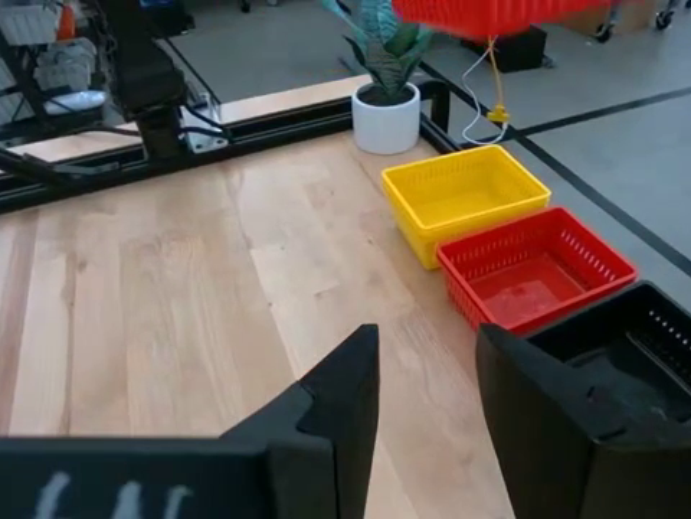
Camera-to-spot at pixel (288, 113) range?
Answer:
751mm
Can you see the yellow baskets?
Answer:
yes
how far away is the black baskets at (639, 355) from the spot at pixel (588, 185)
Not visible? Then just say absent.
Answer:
1749mm
